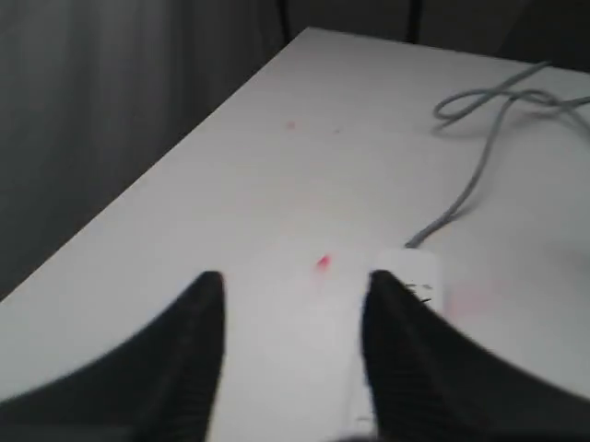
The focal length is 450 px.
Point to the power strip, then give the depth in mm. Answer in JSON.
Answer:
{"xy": [417, 273], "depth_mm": 432}

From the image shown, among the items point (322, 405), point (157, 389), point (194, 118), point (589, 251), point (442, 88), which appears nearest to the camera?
point (157, 389)

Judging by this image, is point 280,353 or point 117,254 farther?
point 117,254

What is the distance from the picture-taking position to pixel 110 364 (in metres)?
0.073

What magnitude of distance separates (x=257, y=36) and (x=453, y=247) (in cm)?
94.5

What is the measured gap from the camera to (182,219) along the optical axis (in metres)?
0.563

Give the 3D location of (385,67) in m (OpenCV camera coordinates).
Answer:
(0.152, -0.219, 0.750)

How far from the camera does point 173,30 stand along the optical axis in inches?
38.93

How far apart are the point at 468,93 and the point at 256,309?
404 millimetres

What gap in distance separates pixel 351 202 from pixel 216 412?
27.3 centimetres

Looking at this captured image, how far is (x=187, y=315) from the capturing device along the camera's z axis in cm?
9.0

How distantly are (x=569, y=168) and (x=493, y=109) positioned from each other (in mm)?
140

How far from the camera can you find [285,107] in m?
0.706

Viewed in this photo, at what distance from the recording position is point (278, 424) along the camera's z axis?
0.383 m

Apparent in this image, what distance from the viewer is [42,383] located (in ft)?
1.419

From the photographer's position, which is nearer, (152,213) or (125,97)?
(152,213)

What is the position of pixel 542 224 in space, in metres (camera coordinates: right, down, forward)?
(0.266, 0.025, 0.489)

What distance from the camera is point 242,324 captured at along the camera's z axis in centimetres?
45.0
